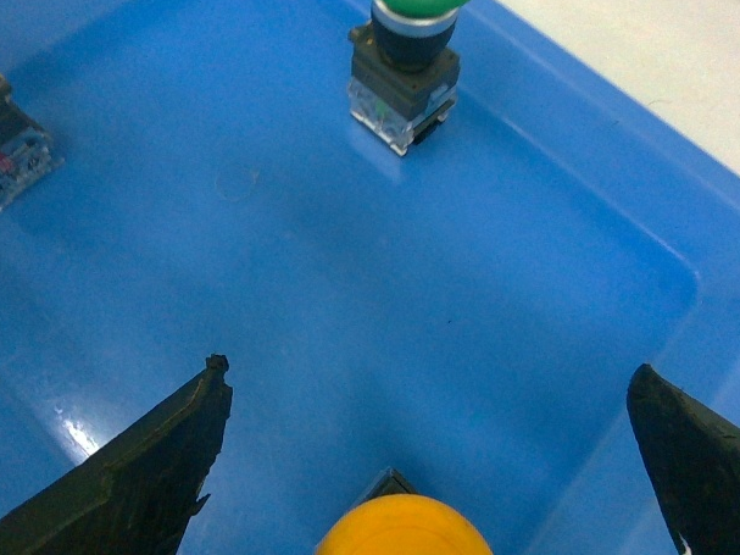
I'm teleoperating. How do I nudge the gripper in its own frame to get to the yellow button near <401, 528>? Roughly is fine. 1 cm left, 2 cm down and 2 cm back
